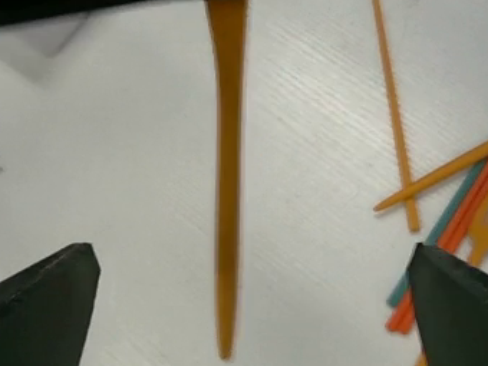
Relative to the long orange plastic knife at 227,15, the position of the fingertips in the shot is lower.
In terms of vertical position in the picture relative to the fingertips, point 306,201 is further up.
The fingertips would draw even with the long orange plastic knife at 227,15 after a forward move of 1.4 in.
